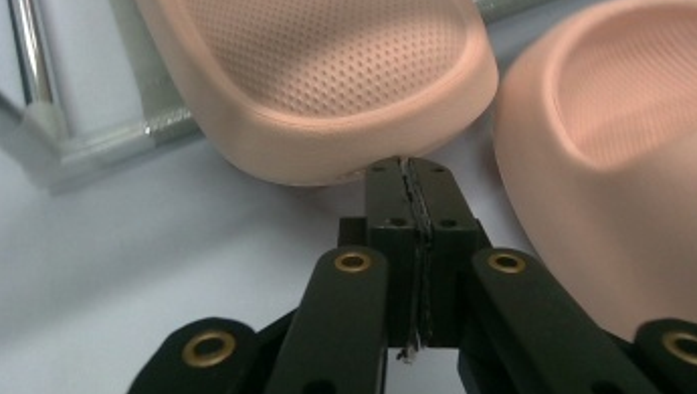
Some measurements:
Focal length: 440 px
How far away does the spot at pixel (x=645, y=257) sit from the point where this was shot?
about 91 millimetres
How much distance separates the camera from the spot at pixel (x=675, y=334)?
about 58 millimetres
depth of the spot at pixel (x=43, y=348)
about 120 millimetres
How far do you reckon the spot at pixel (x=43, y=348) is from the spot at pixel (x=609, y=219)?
about 147 millimetres
